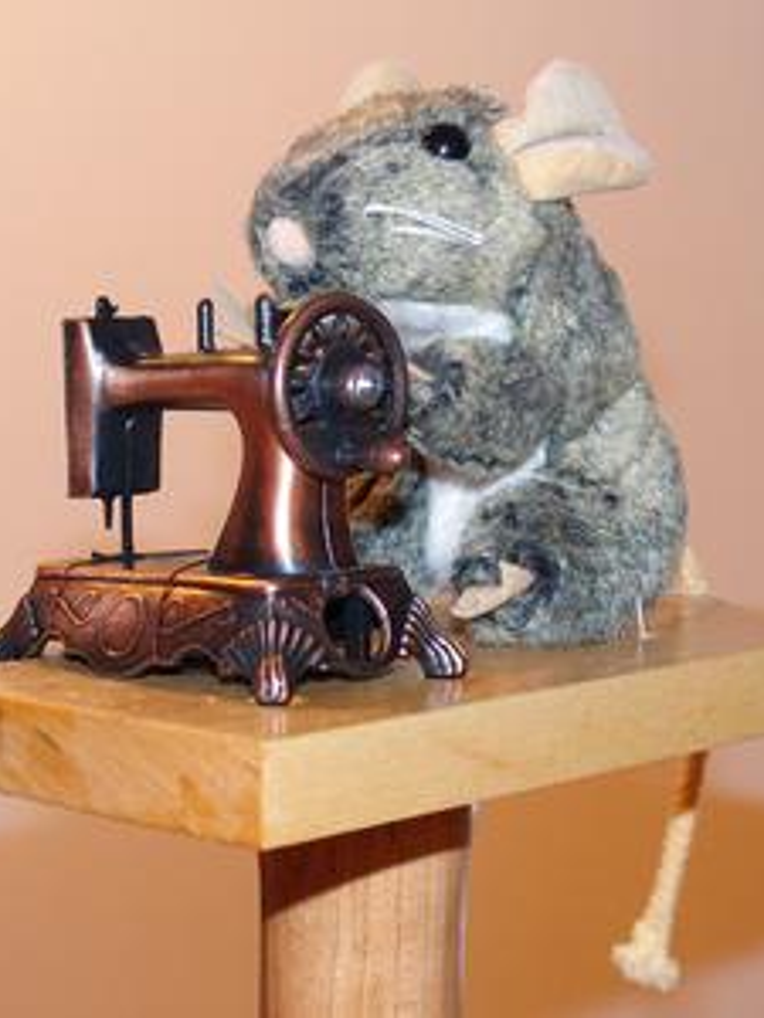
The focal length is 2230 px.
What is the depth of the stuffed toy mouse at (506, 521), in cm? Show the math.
Endpoints: (547, 64), (664, 991)
Real size: about 21.6 cm
Size in the image = sqrt((664 - 547)^2 + (991 - 64)^2) = 934 px
Distance from the camera = focal length * real size / size in the image = 2230 * 21.6 / 934 = 51.6 cm
